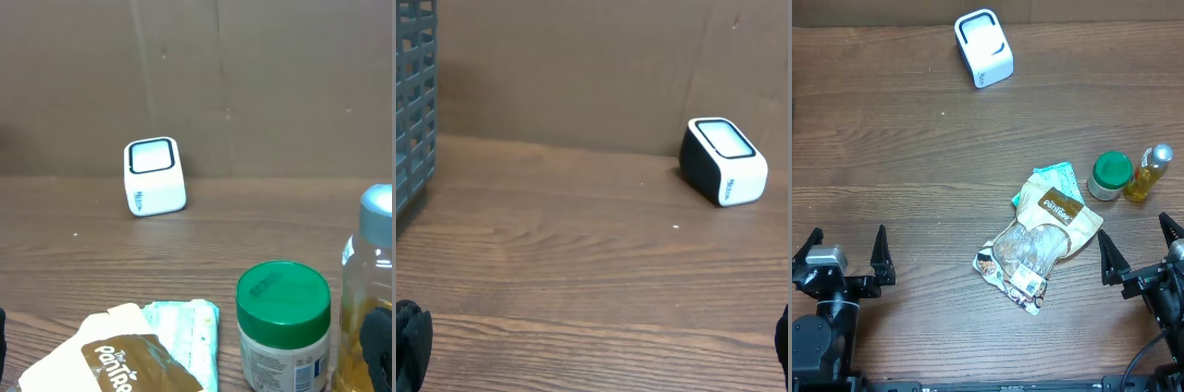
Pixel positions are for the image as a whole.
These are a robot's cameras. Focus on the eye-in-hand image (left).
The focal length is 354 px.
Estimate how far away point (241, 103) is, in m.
0.587
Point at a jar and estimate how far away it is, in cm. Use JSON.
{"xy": [283, 326], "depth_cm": 22.1}
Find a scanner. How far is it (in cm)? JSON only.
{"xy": [152, 177], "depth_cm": 53.6}
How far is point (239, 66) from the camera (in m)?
0.563
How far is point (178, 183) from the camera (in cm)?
53.4
